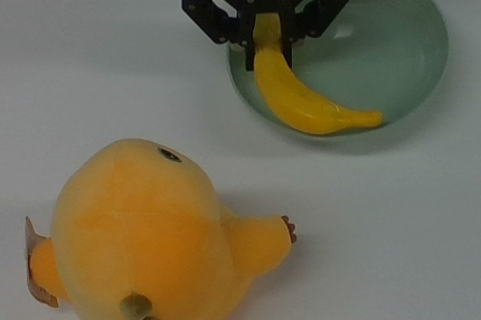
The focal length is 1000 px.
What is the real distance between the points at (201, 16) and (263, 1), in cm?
5.1
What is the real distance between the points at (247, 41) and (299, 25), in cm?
4.5
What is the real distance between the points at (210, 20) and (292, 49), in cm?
8.3
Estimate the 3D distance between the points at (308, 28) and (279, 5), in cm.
5.0
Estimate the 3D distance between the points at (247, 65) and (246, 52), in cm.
1.9
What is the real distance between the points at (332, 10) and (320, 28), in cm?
2.3
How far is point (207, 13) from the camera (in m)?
0.791
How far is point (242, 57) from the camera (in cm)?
84.7
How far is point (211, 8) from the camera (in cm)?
80.5
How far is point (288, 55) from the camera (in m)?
0.841
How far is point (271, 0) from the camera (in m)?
0.784
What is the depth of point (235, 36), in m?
0.815
